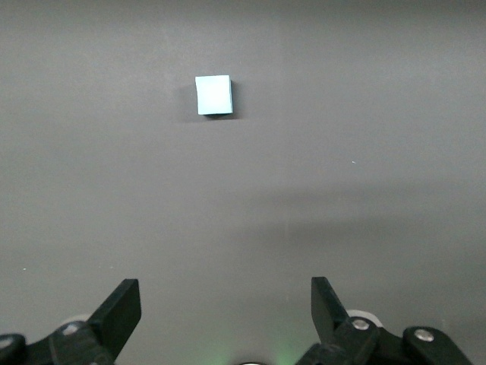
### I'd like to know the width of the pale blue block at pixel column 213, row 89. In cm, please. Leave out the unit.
5.7

